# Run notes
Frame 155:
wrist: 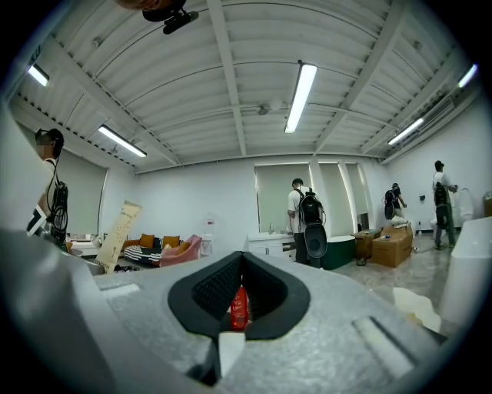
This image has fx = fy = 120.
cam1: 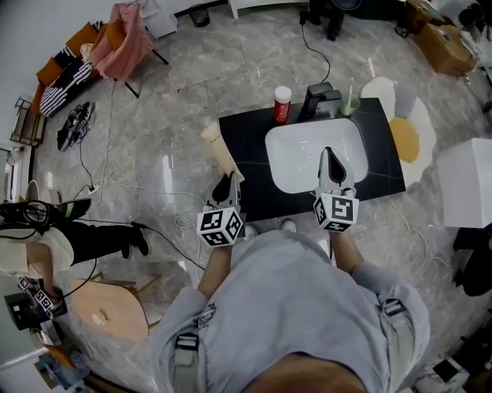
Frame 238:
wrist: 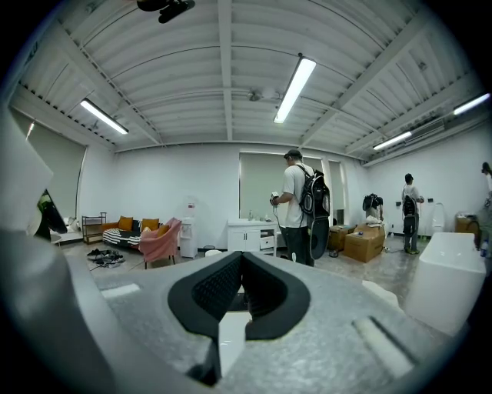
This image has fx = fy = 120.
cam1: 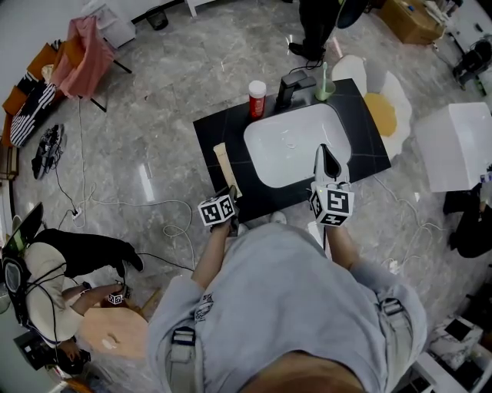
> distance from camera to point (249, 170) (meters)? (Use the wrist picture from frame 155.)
2.90 m
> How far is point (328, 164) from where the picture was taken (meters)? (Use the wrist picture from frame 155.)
2.84 m
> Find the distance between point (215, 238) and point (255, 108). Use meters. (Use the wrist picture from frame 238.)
2.82 m
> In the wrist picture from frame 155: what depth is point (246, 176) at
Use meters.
2.87 m
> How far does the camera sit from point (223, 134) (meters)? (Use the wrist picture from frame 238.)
2.61 m
